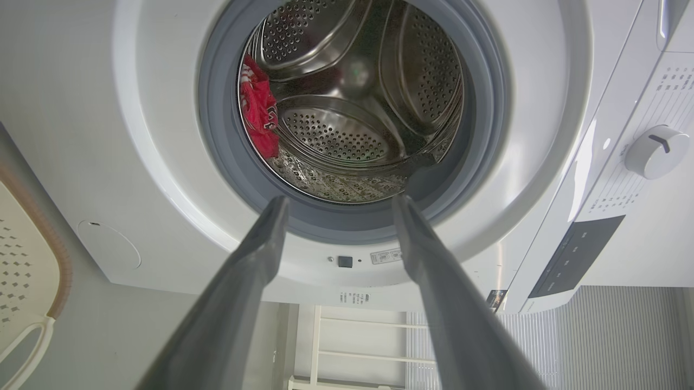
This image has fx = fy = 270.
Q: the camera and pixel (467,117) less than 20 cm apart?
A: Nope
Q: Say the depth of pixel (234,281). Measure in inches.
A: 2.9
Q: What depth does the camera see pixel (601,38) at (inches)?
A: 8.8
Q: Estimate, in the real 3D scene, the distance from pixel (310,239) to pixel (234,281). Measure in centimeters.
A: 33.0
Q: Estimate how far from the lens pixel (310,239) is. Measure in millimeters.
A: 400
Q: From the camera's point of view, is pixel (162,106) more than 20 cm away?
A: Yep
